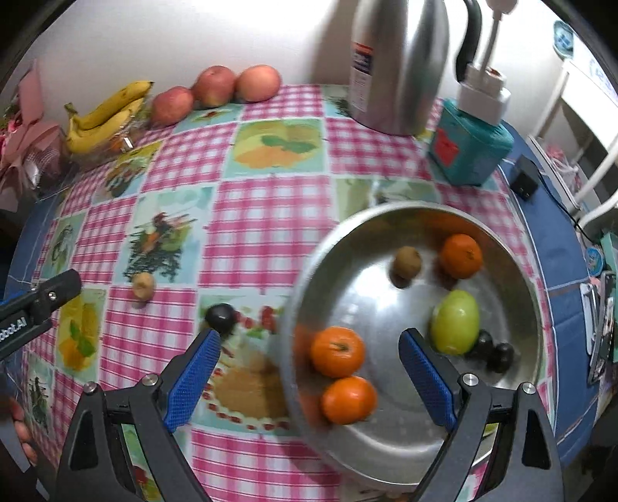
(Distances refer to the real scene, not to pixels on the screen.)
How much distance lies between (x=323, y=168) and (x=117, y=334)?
0.281 metres

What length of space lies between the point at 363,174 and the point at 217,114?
26.4 cm

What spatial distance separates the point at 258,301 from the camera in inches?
7.42

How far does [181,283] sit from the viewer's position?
19.6 centimetres

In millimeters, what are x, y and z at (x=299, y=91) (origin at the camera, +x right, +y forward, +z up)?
(-15, 324, 296)

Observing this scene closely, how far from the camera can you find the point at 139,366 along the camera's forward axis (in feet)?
0.539

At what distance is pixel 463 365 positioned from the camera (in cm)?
15.9

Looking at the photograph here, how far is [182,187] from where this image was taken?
24.2 cm

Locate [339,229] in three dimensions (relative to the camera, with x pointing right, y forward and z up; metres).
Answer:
(0.023, 0.175, 0.027)

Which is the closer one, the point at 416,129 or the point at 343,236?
the point at 343,236

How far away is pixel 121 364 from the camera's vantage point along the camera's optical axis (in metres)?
0.163

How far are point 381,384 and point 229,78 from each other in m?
0.455

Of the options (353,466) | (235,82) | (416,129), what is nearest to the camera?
(353,466)

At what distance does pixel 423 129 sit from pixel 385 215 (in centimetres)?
20.7

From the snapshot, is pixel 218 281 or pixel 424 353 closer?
pixel 424 353

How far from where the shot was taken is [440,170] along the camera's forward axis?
244mm

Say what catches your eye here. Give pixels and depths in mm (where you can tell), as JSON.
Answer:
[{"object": "kiwi", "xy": [406, 262], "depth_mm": 176}, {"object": "steel bowl", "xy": [514, 371]}, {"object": "green mango", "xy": [455, 321], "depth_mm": 142}]

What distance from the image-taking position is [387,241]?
19.4cm
